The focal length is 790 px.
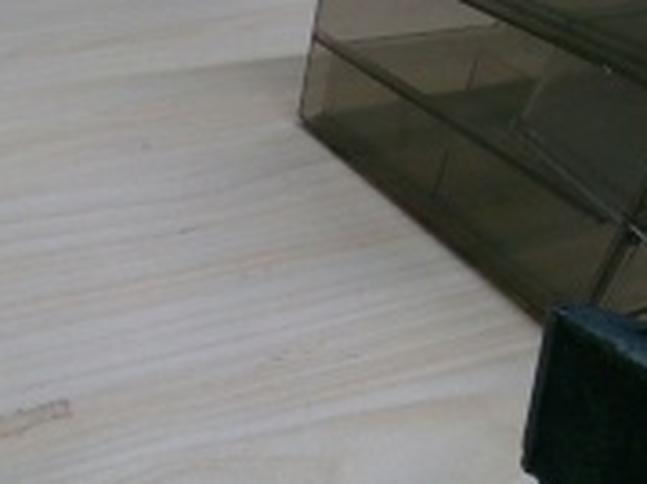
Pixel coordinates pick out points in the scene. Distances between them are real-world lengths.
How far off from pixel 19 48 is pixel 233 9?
111 mm

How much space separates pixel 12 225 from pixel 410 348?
121mm

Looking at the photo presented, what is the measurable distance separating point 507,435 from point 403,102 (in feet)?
0.37

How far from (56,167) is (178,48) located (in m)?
0.11

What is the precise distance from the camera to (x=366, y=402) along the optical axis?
0.20m

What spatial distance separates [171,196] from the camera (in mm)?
254

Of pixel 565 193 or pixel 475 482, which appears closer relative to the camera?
pixel 475 482

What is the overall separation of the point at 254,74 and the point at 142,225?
0.12 metres

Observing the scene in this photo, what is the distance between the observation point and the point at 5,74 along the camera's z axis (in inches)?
11.83

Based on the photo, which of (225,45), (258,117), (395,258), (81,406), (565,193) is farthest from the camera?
(225,45)

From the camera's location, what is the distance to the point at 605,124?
0.21 meters

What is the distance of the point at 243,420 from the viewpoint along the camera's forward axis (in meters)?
0.19

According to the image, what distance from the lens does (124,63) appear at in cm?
32.4

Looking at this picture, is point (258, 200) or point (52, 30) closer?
point (258, 200)

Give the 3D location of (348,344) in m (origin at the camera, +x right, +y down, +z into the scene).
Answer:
(0.006, 0.028, 0.215)

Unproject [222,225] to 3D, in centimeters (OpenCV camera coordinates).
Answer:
(-3.2, -0.5, 24.6)

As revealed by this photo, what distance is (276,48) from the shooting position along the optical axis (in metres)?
0.36

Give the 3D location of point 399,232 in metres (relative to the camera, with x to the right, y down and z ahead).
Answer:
(0.022, -0.003, 0.260)

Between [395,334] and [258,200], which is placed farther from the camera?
[258,200]

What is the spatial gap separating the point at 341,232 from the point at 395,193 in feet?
0.10

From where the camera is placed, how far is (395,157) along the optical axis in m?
0.27

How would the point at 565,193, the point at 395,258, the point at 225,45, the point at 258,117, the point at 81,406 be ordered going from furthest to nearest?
1. the point at 225,45
2. the point at 258,117
3. the point at 395,258
4. the point at 565,193
5. the point at 81,406

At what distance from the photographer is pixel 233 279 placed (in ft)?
0.74
